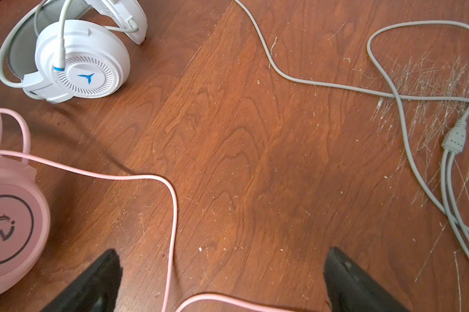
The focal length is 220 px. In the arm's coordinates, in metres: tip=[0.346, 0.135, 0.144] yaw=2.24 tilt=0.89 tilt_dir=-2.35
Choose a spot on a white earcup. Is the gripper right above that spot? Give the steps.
White earcup: at (94, 74)
Where the gripper would land: (239, 248)
Offset right in the picture ≈ -0.162 m
Offset up in the picture ≈ 0.178 m
Picture right, in the arm's axes = (cos(yaw), sin(yaw)) = (cos(2.24), sin(2.24)) = (-0.620, 0.784)
Picture up, in the arm's axes = (-sin(yaw), cos(yaw)) = (-0.784, -0.620)
Move = offset right * picture right + offset up * picture up = -0.162 * (-0.620, 0.784) + 0.178 * (-0.784, -0.620) = (-0.039, -0.237) m
Goal = tip + move = (0.346, 0.135) + (-0.039, -0.237) = (0.307, -0.102) m
Length of the move = sqrt((-0.039)^2 + (-0.237)^2) = 0.240 m
Lined up (within 0.02 m)? 0.240 >= 0.02, so no
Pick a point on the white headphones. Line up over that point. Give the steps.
White headphones: at (81, 55)
Where the gripper would land: (239, 248)
Offset right in the picture ≈ -0.160 m
Offset up in the picture ≈ 0.181 m
Picture right, in the arm's axes = (cos(yaw), sin(yaw)) = (cos(2.24), sin(2.24)) = (-0.620, 0.784)
Picture up, in the arm's axes = (-sin(yaw), cos(yaw)) = (-0.784, -0.620)
Move = offset right * picture right + offset up * picture up = -0.160 * (-0.620, 0.784) + 0.181 * (-0.784, -0.620) = (-0.043, -0.238) m
Goal = tip + move = (0.346, 0.135) + (-0.043, -0.238) = (0.303, -0.103) m
Length of the move = sqrt((-0.043)^2 + (-0.238)^2) = 0.242 m
Lined up before the move (within 0.02 m)? 0.242 >= 0.02, so no
